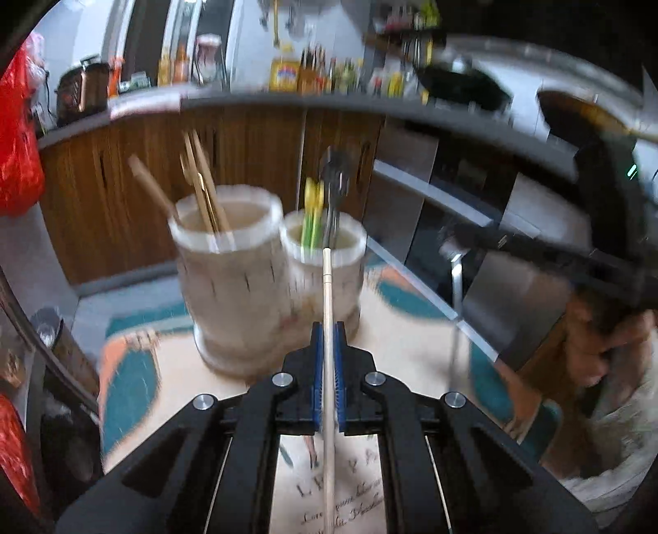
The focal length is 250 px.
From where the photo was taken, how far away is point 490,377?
0.785ft

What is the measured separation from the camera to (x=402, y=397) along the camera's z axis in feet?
0.222

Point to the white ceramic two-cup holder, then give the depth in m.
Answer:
(230, 287), 0.158 m

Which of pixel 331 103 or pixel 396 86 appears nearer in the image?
pixel 331 103

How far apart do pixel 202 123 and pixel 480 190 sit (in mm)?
909

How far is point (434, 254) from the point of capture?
1.819ft

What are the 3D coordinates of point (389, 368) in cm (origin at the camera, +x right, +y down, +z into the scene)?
(6.7, 10.6, 25.2)

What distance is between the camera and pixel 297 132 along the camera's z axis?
95.1 cm

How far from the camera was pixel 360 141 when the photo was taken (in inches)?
26.44

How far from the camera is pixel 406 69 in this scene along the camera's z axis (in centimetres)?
93.8

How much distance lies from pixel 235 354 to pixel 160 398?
93mm

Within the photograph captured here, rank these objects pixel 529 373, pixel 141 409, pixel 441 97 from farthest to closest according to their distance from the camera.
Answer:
pixel 441 97 > pixel 529 373 > pixel 141 409

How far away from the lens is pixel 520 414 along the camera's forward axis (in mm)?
193

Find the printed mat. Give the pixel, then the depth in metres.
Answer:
[411, 341], 0.284 metres

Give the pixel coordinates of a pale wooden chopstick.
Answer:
(327, 287)

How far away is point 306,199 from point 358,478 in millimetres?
260

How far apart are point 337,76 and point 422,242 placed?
3.474 feet

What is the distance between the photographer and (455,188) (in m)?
0.458

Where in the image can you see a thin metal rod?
(456, 282)

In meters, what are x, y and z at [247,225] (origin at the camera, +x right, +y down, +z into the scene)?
(-0.068, -0.038, 0.207)

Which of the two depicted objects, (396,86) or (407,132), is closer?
(407,132)
